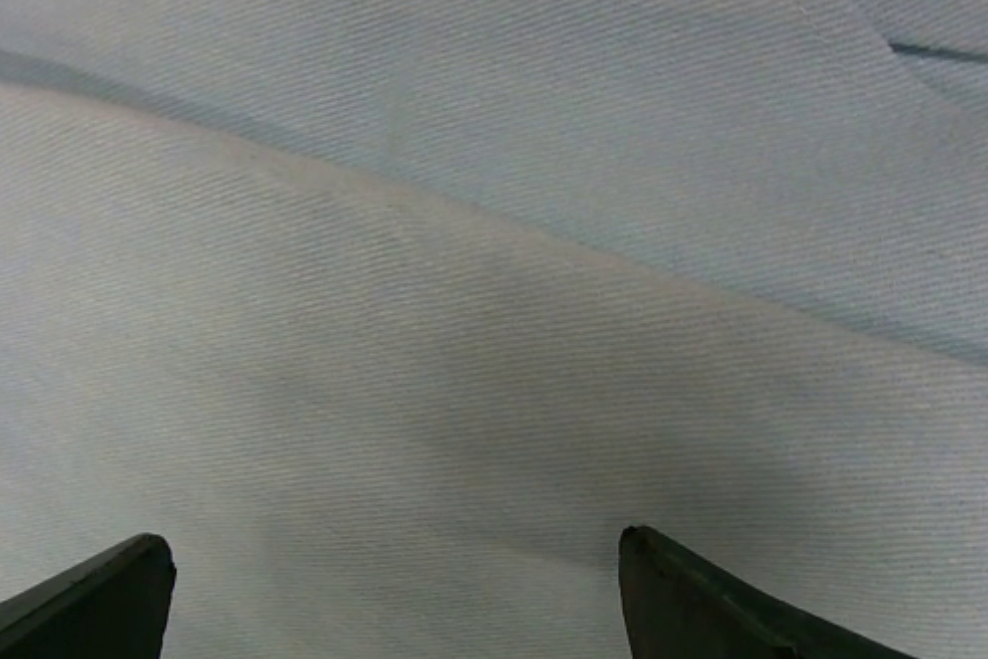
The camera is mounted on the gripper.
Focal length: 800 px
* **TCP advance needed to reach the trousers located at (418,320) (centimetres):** 5.8
